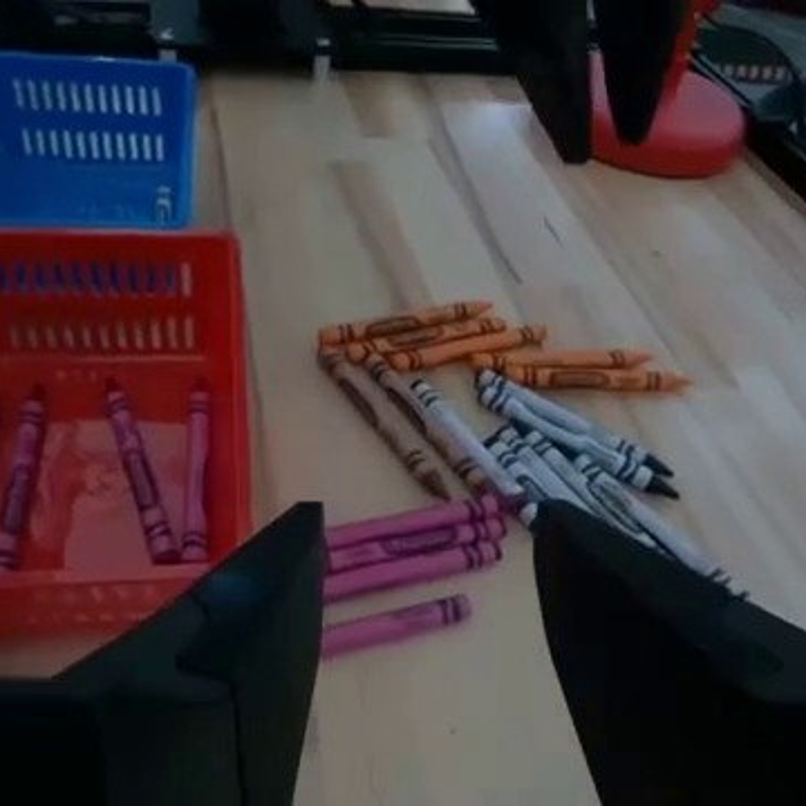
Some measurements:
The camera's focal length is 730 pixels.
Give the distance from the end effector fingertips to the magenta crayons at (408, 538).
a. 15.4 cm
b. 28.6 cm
a.
